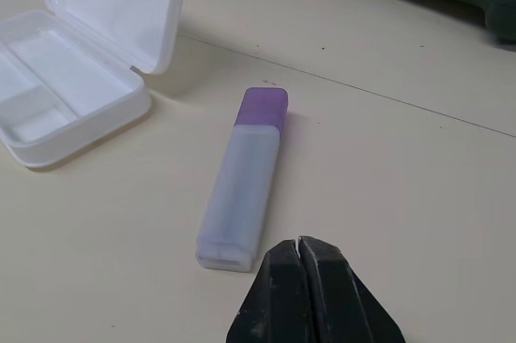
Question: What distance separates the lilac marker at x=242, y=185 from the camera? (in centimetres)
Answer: About 17.2 centimetres.

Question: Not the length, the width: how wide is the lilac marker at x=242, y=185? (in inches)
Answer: Roughly 1.0 inches.

